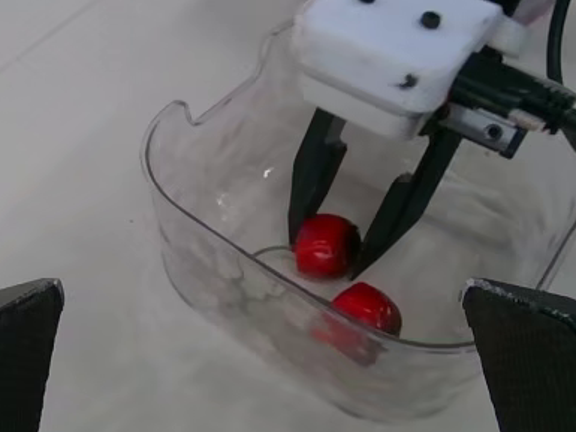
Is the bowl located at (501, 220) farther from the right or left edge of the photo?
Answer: Left.
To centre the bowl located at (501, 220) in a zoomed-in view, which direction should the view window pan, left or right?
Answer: Right.
